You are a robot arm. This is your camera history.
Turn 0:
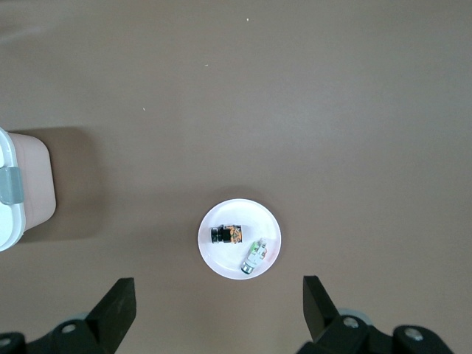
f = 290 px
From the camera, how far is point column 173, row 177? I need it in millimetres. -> The camera depth at point column 173, row 177 is 640 mm.
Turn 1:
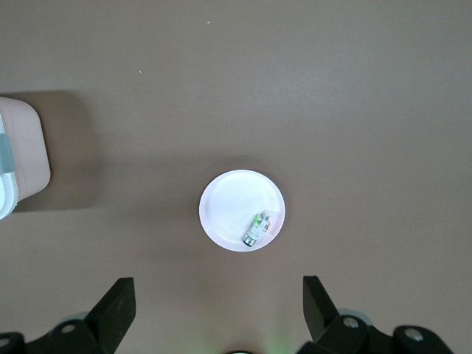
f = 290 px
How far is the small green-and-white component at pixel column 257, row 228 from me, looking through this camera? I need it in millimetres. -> The small green-and-white component at pixel column 257, row 228 sits 603 mm from the camera.
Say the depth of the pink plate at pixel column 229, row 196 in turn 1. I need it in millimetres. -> The camera's distance to the pink plate at pixel column 229, row 196 in turn 1 comes out to 618 mm.
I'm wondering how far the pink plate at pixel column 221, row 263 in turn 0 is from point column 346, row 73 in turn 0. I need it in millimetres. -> The distance separating point column 346, row 73 in turn 0 and the pink plate at pixel column 221, row 263 in turn 0 is roughly 500 mm.
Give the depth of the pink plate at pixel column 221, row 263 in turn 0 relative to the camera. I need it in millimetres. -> From the look of it, the pink plate at pixel column 221, row 263 in turn 0 is 649 mm from the camera.
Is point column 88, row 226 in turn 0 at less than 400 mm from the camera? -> no
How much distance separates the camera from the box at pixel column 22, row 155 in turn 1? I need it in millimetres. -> The camera depth at the box at pixel column 22, row 155 in turn 1 is 522 mm.
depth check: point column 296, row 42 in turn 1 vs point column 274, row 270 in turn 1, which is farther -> Comparing point column 296, row 42 in turn 1 with point column 274, row 270 in turn 1, the object at greater depth is point column 274, row 270 in turn 1.
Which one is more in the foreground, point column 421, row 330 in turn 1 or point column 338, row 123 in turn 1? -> Of the two, point column 421, row 330 in turn 1 and point column 338, row 123 in turn 1, the one nearest the camera is point column 421, row 330 in turn 1.
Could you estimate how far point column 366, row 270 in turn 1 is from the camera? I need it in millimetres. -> Point column 366, row 270 in turn 1 sits 652 mm from the camera.
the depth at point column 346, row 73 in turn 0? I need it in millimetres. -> The camera's distance to point column 346, row 73 in turn 0 comes out to 609 mm.
